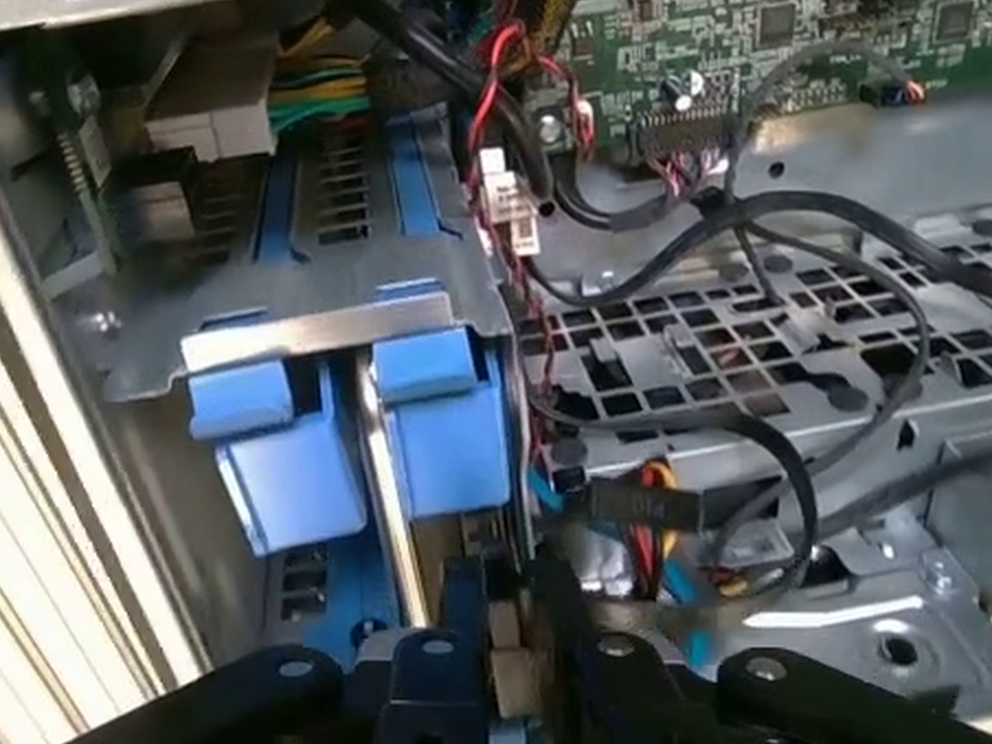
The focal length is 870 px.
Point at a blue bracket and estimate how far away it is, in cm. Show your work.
Pixel: (446, 407)
Edge pixels: (387, 432), (506, 412)
Apparent size = sqrt((506 - 387)^2 + (432 - 412)^2) = 121 px
Physical size ≈ 2.1 cm
Distance from the camera = focal length * physical size / apparent size = 870 * 2.1 / 121 = 15.1 cm
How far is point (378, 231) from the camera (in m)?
0.183
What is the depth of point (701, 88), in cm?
27.0
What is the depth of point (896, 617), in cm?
24.2
